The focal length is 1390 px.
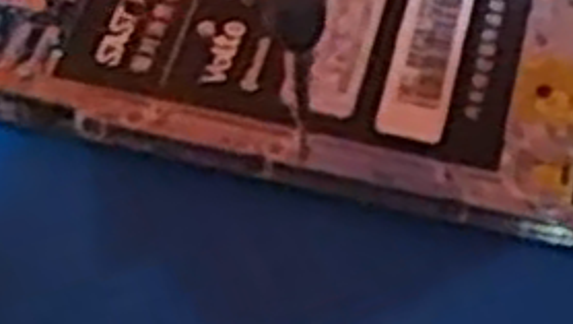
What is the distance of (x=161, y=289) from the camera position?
8.18 inches

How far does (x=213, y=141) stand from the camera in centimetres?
21.7

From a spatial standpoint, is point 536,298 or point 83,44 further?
point 83,44

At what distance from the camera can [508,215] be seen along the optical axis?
0.212 meters

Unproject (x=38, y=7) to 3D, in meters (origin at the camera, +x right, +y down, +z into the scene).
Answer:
(-0.041, -0.026, 0.229)

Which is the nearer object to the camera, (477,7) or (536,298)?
(536,298)

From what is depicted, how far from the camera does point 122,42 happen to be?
0.229 metres

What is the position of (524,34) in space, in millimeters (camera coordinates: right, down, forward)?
(40, -21, 231)

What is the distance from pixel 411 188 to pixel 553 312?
1.11 inches

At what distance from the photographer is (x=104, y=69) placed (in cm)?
22.6

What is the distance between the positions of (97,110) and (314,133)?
0.035 m

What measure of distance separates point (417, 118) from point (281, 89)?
2.2 centimetres

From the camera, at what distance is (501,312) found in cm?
20.6

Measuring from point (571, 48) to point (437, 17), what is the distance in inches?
0.90

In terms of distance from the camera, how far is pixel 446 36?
0.760ft

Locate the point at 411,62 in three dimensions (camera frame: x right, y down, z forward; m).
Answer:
(0.021, -0.016, 0.228)

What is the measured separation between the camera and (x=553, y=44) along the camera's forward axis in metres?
0.231

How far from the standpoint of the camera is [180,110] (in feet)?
0.720

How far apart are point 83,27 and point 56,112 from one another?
0.017 meters

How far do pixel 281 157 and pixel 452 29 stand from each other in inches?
1.55
